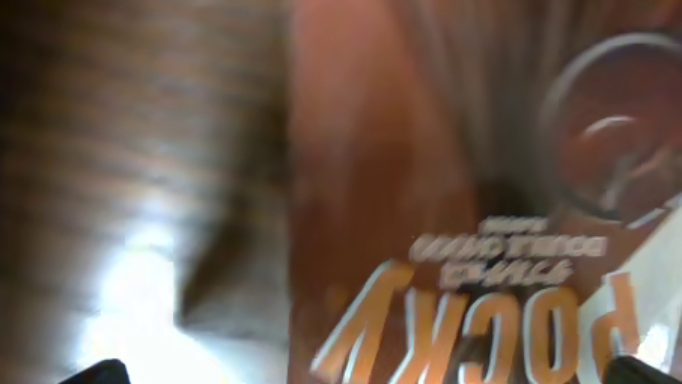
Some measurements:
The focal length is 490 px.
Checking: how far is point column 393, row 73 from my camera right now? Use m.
about 0.10 metres
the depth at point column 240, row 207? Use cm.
about 11 centimetres
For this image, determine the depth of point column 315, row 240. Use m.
about 0.11 metres
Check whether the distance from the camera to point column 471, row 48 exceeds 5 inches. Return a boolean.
false
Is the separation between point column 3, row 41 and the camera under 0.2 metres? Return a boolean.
true
